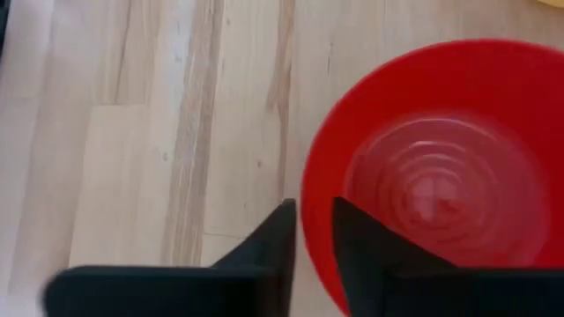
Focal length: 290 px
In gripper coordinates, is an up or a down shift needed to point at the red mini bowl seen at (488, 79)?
up
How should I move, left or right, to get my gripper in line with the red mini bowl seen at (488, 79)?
right
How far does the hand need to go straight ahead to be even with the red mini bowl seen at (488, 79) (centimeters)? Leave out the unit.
1.9
